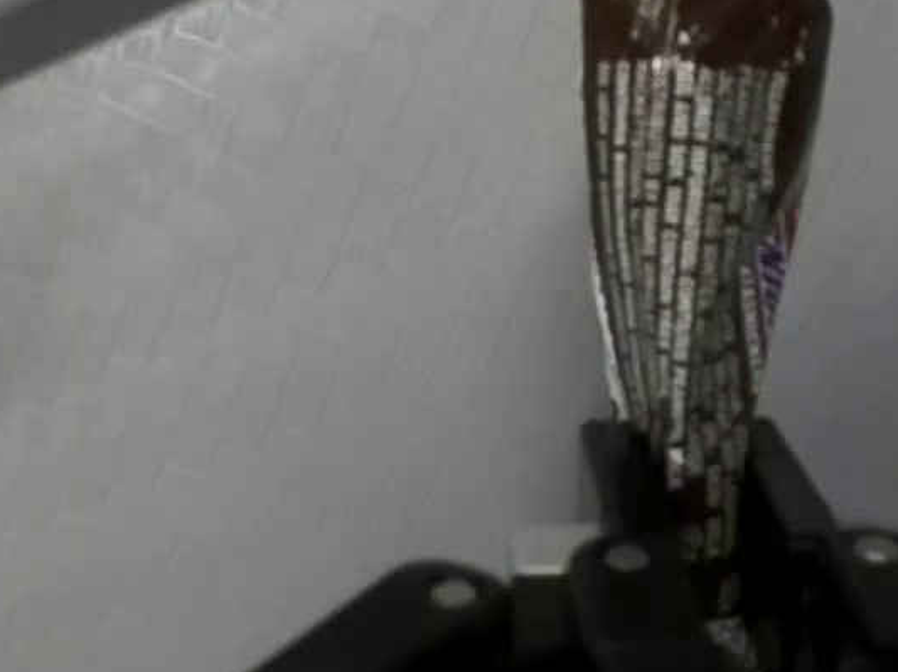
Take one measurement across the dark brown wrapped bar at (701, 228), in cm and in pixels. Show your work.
Physical size ≈ 2.3 cm
Opposite edges: (592, 228), (792, 228)
Apparent size = 792 - 592 = 200 px
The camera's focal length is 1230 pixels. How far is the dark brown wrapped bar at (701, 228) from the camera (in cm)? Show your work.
Depth = focal length · physical size / apparent size = 1230 · 2.3 / 200 = 14.1 cm
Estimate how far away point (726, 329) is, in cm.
14.3
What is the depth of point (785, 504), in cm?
13.9
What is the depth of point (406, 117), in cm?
21.3
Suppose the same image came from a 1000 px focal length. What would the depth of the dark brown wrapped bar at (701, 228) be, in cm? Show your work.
Depth = focal length · physical size / apparent size = 1000 · 2.3 / 200 = 11.5 cm
